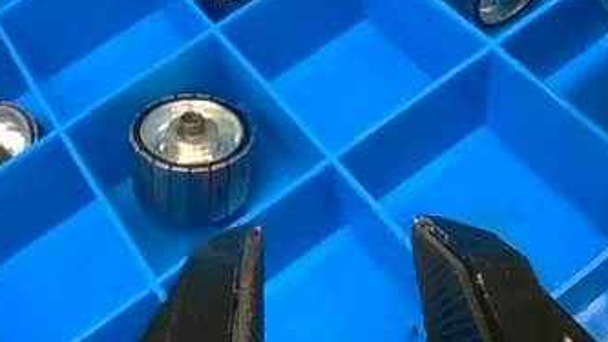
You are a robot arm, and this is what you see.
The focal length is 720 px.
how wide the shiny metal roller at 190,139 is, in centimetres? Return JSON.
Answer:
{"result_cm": 3.1}
